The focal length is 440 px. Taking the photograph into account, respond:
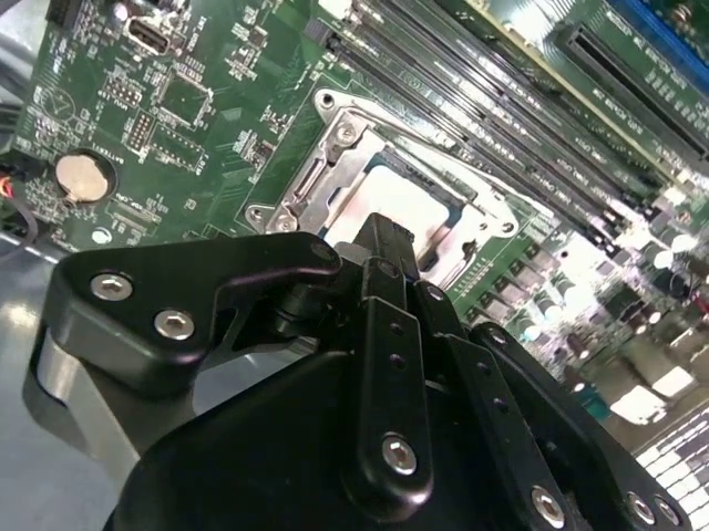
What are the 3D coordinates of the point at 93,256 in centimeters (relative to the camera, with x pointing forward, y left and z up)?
(7.6, 4.5, 0.1)

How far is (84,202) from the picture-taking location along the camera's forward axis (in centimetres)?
18.5

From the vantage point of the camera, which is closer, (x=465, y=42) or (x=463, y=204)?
(x=465, y=42)

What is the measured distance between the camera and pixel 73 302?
0.219 ft

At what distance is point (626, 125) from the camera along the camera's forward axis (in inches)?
6.87

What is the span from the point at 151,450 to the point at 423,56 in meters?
0.15

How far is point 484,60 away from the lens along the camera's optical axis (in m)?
0.16

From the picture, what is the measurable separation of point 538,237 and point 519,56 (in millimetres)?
78

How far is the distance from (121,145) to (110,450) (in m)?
0.14

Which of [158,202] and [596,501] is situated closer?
[596,501]

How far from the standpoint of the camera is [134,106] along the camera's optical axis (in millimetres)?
169

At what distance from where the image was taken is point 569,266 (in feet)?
0.67

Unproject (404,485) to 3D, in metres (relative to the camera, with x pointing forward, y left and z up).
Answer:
(0.061, -0.007, -0.031)

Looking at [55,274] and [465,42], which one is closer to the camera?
[55,274]

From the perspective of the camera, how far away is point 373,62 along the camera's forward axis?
0.524ft

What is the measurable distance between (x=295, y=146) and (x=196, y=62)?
0.05 metres

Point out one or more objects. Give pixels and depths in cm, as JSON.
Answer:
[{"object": "cpu", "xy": [407, 202], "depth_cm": 18.0}]

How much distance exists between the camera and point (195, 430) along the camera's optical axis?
62 mm
